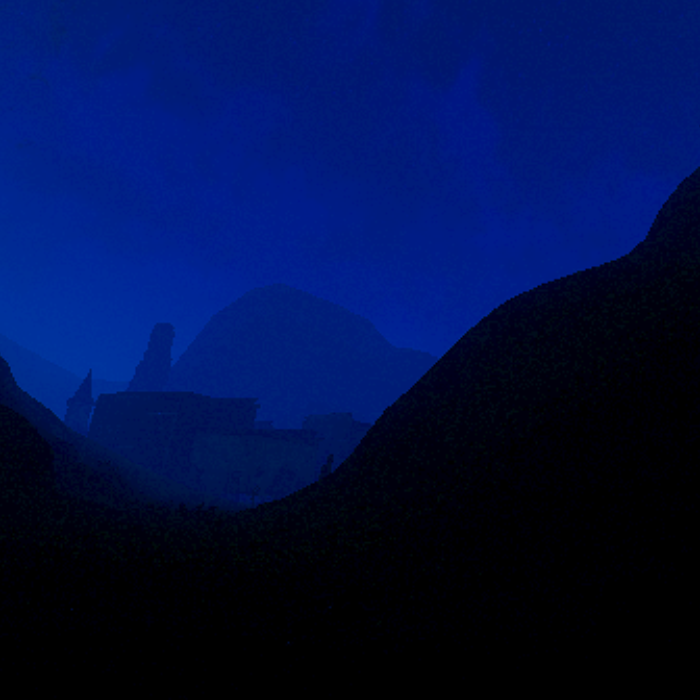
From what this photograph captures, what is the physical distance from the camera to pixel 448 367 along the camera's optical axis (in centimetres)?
2782

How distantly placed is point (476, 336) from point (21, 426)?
1732 cm

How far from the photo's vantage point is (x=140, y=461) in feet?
281

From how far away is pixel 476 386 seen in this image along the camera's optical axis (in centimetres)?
2459

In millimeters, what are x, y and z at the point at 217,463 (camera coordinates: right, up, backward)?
(-14166, -12283, -80430)

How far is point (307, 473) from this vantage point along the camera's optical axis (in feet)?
275

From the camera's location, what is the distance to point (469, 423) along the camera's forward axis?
22.1 metres

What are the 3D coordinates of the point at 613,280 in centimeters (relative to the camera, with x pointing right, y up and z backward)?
(1036, 262, -2500)

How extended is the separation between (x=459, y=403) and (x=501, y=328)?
5.04m

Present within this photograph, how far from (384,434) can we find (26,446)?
40.4 feet

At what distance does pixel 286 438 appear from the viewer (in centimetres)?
8147

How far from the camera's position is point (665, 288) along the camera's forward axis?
65.9 ft

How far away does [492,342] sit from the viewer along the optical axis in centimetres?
2698

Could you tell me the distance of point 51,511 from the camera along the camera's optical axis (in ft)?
73.7

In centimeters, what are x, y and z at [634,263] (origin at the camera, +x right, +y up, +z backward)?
(1199, 351, -2659)

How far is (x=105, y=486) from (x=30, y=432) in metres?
14.9
